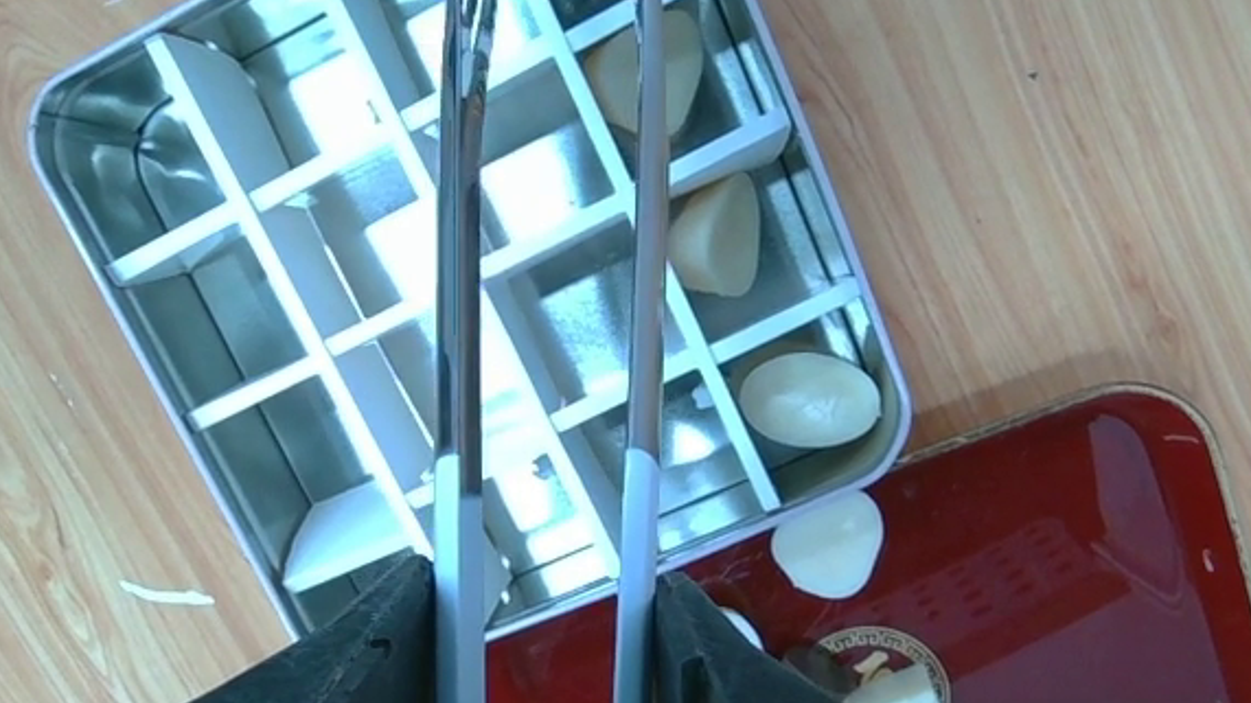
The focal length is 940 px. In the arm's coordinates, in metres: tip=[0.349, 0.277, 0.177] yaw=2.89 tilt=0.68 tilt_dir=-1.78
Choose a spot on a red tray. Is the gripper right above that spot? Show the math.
Red tray: at (1059, 568)
Going straight down, the gripper lands at: (578, 455)
Error right in the image ≈ 0.152 m
Error up in the image ≈ -0.045 m
Image right, in the arm's axes = (cos(yaw), sin(yaw)) = (cos(2.89), sin(2.89)) = (-0.969, 0.249)
Image up, in the arm's axes = (-sin(yaw), cos(yaw)) = (-0.249, -0.969)
Move = error right · image right + error up · image up = 0.152 · (-0.969, 0.249) + (-0.045) · (-0.249, -0.969) = (-0.136, 0.081) m
Target = tip + move = (0.349, 0.277) + (-0.136, 0.081) = (0.213, 0.358) m
Distance to move = √((-0.136)² + 0.081²) = 0.158 m
Lined up (within 0.02 m)? 0.158 ≥ 0.02, so no
